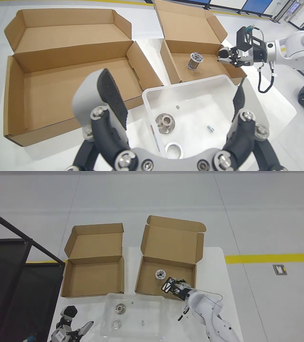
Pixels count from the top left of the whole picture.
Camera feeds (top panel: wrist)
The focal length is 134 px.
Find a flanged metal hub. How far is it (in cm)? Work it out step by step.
Location: (165, 123)
Edge pixels: (162, 113), (169, 133)
Apparent span = sqrt((169 - 162)^2 + (133 - 113)^2) = 21 px
Actual span ≈ 5.7 cm
Distance from the camera = focal length * actual span / apparent span = 134 * 5.7 / 21 = 36.4 cm
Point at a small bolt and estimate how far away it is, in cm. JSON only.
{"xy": [210, 128], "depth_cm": 41.4}
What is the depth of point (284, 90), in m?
1.663
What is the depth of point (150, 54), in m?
0.556
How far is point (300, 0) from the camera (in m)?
3.513
